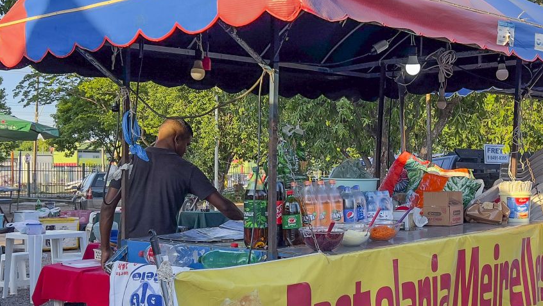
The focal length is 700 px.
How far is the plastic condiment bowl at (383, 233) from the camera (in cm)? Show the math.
Edge pixels: (369, 233), (398, 231)
Actual size: about 17.3 cm
Apparent size = sqrt((398 - 369)^2 + (233 - 231)^2) = 29 px
Depth = focal length * actual size / apparent size = 700 * 17.3 / 29 = 417.6 cm
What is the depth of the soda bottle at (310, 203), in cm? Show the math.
Edge pixels: (307, 181), (309, 226)
Actual size: about 25.8 cm
Apparent size = sqrt((309 - 307)^2 + (226 - 181)^2) = 45 px
Depth = focal length * actual size / apparent size = 700 * 25.8 / 45 = 401.3 cm
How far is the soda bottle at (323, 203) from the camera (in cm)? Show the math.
Edge pixels: (320, 180), (323, 226)
Actual size: about 25.9 cm
Apparent size = sqrt((323 - 320)^2 + (226 - 180)^2) = 46 px
Depth = focal length * actual size / apparent size = 700 * 25.9 / 46 = 394.1 cm
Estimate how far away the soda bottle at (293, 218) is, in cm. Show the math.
Edge pixels: (291, 183), (291, 245)
Actual size: about 35.1 cm
Apparent size = 245 - 183 = 62 px
Depth = focal length * actual size / apparent size = 700 * 35.1 / 62 = 396.3 cm
